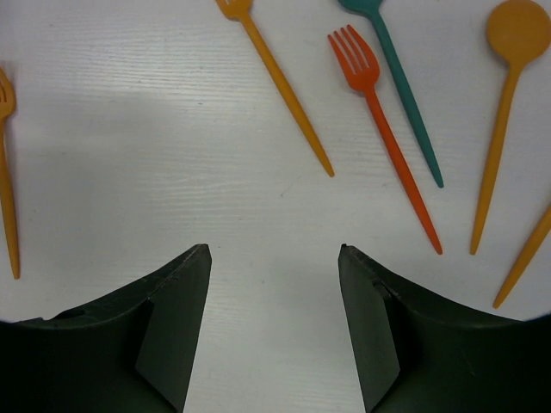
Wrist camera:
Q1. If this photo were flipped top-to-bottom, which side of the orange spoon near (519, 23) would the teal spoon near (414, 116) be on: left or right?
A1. Left

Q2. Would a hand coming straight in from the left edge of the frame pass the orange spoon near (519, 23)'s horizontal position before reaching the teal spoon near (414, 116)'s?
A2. No

